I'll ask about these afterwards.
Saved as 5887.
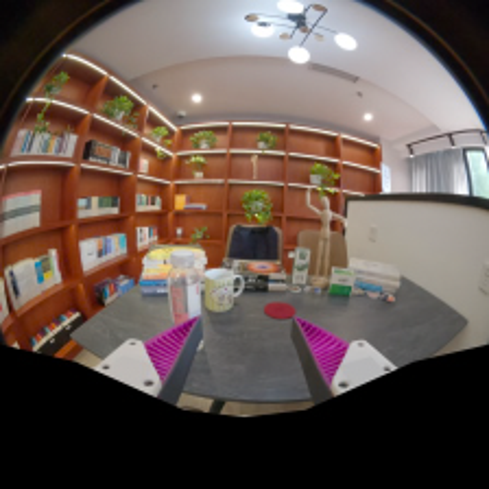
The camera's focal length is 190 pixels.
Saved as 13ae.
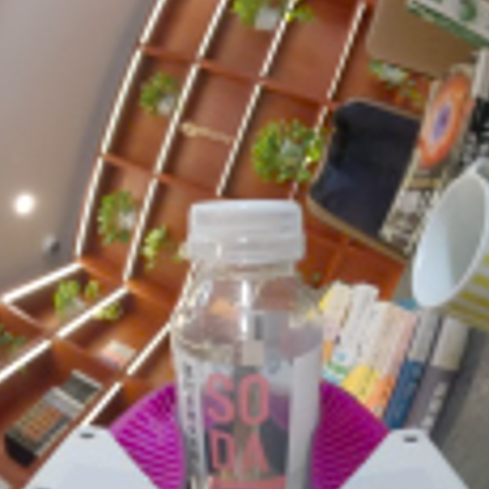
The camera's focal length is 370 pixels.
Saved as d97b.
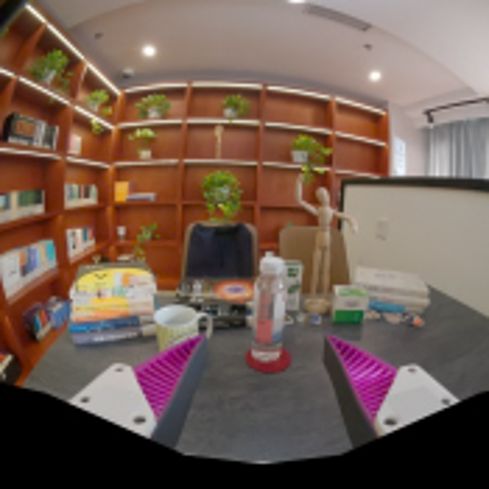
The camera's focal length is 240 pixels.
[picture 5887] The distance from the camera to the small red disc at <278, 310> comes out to 0.49 m.
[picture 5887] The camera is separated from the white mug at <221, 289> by 0.47 m.
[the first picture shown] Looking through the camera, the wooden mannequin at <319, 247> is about 0.65 m away.
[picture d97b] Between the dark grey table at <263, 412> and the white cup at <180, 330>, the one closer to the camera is the dark grey table.
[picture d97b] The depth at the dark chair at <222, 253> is 1.17 m.
